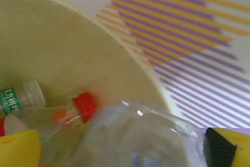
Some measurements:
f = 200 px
Prompt: what's the forward distance to the bin at (x=34, y=32) from the fingertips along the approach axis
(Unit: centimeters) No need to be exact.
Response: 8 cm

Prompt: Is the bin at (x=34, y=32) sitting left or right of the fingertips?
Response: left

Prompt: Check the wrist cam and decide if the hand goes up or down to aim at the bin at (x=34, y=32).
Response: up

